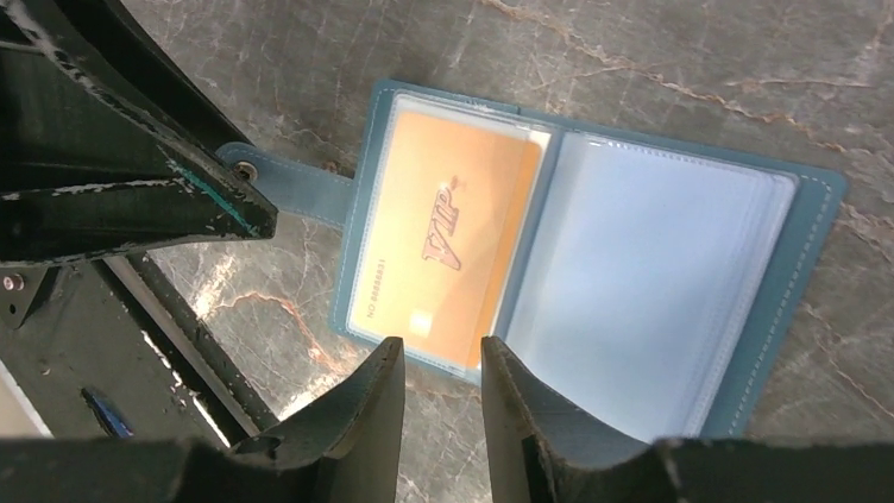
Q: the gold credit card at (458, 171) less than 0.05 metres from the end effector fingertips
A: Nope
